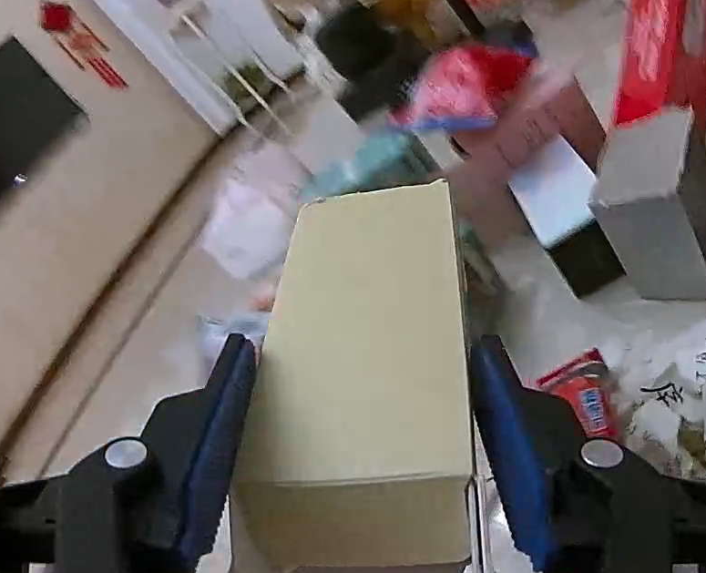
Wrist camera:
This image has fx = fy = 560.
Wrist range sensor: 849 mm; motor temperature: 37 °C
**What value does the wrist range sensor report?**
849 mm

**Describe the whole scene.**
The view is tilted and partly blurred, looking into a room with a light floor and a beige wall. Two dark gripper fingers with blue inner surfaces hold a plain, pale yellowish box in the foreground. Behind it, assorted boxes, bags and packets are scattered across the floor.

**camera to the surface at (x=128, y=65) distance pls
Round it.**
3.3 m.

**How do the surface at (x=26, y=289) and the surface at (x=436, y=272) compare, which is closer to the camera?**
The surface at (x=436, y=272).

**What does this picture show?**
A gripper holds a pale box above a floor cluttered with boxes, bags and packages.

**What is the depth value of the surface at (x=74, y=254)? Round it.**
3.0 m.

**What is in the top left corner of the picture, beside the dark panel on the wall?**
It is a red hanging decoration.

